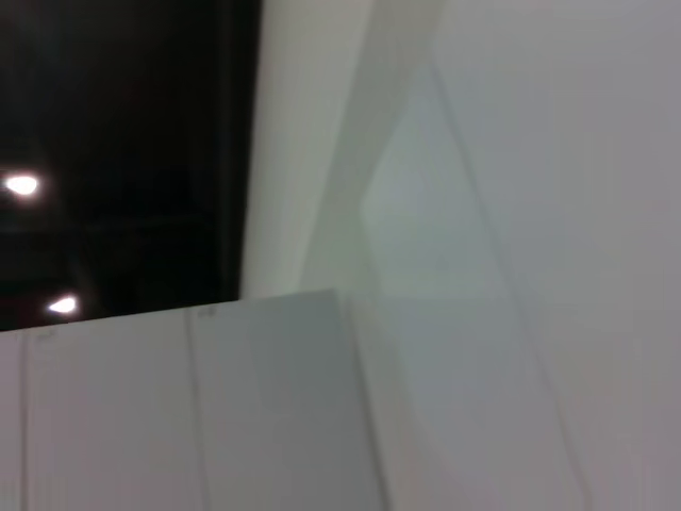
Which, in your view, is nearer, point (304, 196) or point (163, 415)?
point (163, 415)

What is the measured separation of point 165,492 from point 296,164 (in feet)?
2.472

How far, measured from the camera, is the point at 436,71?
75.5 centimetres

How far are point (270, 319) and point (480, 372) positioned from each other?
2.002ft

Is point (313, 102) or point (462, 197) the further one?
point (313, 102)

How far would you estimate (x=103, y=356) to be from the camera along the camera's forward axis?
121.2 centimetres

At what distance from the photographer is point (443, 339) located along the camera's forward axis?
82.1cm

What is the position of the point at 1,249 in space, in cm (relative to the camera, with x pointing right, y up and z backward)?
(-186.4, 4.2, -350.7)

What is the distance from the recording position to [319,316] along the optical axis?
127.9cm

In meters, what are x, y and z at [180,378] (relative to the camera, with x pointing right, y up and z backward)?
(-0.312, -0.226, -1.209)

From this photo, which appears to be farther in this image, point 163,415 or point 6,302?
point 6,302

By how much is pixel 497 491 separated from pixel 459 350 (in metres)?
0.162

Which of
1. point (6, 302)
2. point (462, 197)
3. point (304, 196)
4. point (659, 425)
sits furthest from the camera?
point (6, 302)

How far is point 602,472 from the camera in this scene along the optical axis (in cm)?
54.8

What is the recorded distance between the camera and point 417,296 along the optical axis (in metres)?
0.882

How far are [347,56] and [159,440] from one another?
75.0cm

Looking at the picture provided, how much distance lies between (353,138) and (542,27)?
541mm

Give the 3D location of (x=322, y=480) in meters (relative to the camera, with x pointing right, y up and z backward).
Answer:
(-0.044, -0.403, -1.167)

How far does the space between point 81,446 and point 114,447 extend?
0.187 ft

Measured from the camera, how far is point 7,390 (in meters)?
1.175

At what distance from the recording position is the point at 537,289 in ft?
1.980

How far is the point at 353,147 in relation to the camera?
107.6 centimetres

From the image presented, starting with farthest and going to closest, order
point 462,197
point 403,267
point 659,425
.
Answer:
1. point 403,267
2. point 462,197
3. point 659,425
